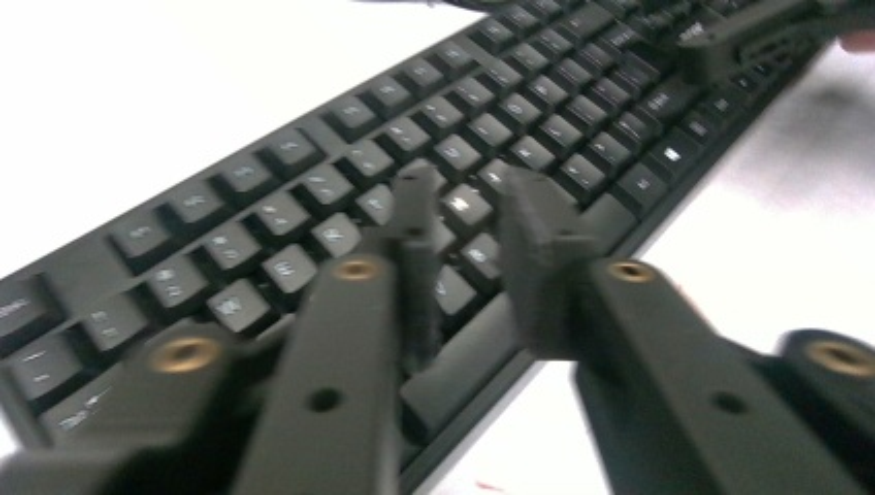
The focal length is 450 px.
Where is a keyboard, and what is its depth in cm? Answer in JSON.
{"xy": [547, 91], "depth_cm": 19.5}
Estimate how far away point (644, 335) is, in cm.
6.4
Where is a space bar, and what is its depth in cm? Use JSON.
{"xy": [438, 390], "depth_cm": 13.1}
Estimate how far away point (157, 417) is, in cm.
5.2
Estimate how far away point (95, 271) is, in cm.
13.7
